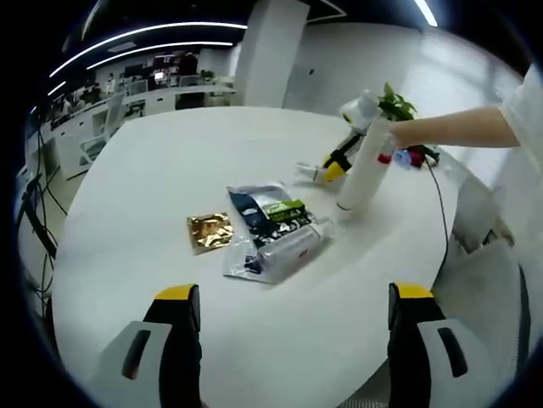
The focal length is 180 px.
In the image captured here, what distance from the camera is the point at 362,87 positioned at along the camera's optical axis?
2.002m

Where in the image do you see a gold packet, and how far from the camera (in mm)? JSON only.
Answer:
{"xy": [210, 230], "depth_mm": 233}

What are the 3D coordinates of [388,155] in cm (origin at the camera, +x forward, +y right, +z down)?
(25.8, 16.5, -8.9)

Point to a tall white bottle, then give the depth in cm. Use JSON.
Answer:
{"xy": [363, 168], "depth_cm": 23.8}

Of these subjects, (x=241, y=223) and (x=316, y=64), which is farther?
(x=316, y=64)

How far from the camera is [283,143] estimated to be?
1.784 ft

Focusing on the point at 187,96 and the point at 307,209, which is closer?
the point at 307,209

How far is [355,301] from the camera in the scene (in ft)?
0.649

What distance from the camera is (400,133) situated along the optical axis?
27.9 cm

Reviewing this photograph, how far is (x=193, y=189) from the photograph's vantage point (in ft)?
0.951

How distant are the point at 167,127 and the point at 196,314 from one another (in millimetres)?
687

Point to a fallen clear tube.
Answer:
(288, 245)

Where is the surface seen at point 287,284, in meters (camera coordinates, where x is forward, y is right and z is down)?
(0.202, -0.002, 0.089)

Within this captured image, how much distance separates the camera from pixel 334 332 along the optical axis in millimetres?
162

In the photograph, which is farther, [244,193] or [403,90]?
[403,90]

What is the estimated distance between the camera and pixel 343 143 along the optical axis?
366 millimetres

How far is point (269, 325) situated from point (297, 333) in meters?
0.031

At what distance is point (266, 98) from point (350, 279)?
2.988 m

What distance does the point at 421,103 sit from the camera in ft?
4.800

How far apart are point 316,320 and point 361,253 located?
134 millimetres
